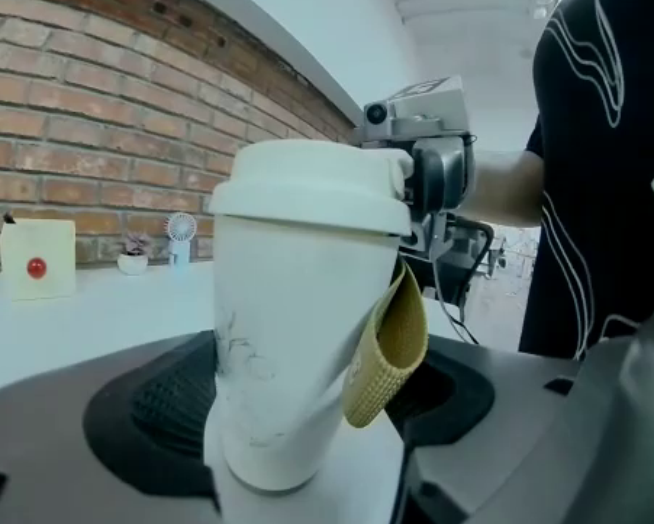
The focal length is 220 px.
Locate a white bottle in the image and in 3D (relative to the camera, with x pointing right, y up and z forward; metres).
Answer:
(287, 337), at (-0.011, -0.023, 0.065)

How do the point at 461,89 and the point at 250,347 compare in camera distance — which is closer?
the point at 250,347

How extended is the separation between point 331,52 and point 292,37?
22.5 cm

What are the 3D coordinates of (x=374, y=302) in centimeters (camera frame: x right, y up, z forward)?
(1.5, -1.3, 7.2)

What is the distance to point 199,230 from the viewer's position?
50.4 centimetres

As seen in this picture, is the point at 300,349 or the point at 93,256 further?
the point at 93,256

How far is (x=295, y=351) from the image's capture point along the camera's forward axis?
0.067 m

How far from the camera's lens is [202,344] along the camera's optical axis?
7.0 centimetres

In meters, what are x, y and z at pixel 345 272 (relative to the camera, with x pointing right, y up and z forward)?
(0.005, -0.003, 0.061)

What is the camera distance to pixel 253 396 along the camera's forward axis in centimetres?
7.6

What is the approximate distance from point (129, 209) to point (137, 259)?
0.385 feet

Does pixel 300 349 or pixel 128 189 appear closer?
pixel 300 349

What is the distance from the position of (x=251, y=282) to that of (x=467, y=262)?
1.227 meters

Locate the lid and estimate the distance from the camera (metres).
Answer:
[312, 195], 0.052 metres

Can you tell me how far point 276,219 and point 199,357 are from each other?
58mm

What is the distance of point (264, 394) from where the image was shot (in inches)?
2.91

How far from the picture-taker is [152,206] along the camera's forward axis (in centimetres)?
38.2

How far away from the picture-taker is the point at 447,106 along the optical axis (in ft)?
0.424

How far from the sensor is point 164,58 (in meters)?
0.275

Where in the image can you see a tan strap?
(390,343)
